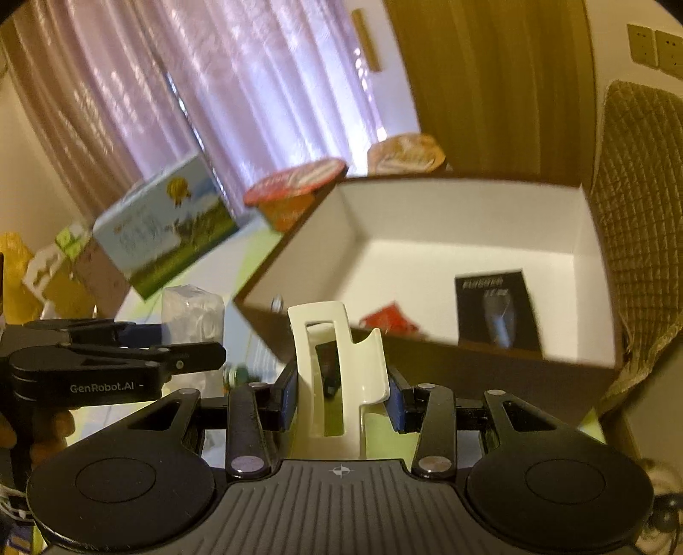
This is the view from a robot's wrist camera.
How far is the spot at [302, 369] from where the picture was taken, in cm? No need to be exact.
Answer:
about 13 cm
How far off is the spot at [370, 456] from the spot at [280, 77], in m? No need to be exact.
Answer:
about 1.40 m
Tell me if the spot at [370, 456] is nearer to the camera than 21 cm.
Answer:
no
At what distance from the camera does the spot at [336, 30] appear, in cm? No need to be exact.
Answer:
about 98 cm
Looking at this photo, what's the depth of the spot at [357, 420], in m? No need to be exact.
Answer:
about 0.11 m
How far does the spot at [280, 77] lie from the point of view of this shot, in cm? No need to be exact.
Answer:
about 111 cm
